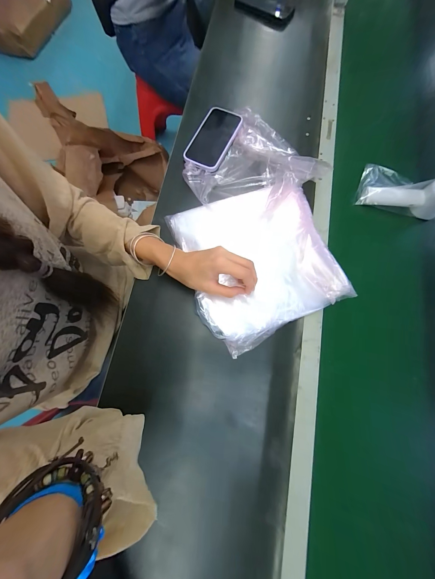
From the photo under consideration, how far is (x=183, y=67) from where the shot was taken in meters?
0.701

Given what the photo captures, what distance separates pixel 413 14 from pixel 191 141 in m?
0.912

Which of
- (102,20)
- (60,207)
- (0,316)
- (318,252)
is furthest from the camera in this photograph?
(102,20)

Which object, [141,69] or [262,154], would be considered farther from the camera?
[141,69]

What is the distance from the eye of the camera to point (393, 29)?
2.420ft

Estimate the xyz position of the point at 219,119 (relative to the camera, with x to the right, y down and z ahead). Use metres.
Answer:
(0.004, -0.364, 0.467)

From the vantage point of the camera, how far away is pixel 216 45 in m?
0.530

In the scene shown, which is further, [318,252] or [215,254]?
[318,252]

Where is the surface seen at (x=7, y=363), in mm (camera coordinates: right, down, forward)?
(-234, 82, 244)

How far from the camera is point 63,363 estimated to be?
340 millimetres

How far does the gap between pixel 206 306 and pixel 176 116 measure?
1.348 meters

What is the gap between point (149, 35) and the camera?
0.695 metres

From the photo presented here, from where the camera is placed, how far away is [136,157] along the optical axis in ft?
3.312

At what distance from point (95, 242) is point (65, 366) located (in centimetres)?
20.5

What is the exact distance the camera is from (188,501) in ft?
1.012

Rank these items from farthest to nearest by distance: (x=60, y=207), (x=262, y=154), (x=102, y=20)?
1. (x=102, y=20)
2. (x=262, y=154)
3. (x=60, y=207)

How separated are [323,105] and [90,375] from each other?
2.520ft

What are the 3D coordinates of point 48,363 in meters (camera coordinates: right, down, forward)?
(-0.244, 0.107, 0.316)

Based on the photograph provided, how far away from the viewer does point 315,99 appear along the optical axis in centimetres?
49.4

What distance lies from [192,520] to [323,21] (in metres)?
1.104

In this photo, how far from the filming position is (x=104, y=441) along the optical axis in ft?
0.652

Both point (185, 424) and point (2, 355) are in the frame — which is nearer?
point (2, 355)

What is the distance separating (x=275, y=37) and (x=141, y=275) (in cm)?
68.4
